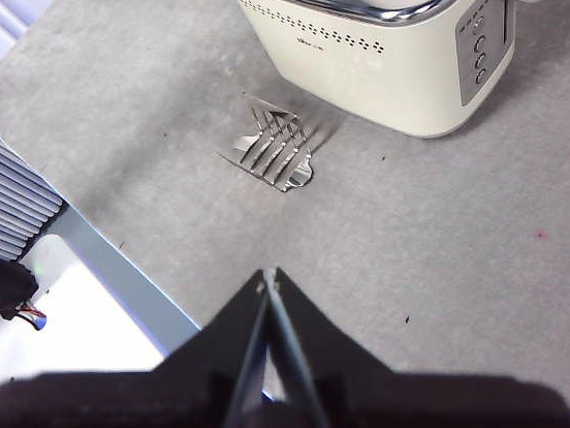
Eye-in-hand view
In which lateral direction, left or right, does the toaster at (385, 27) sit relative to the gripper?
The toaster at (385, 27)? right.
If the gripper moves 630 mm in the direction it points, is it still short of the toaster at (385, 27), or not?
no
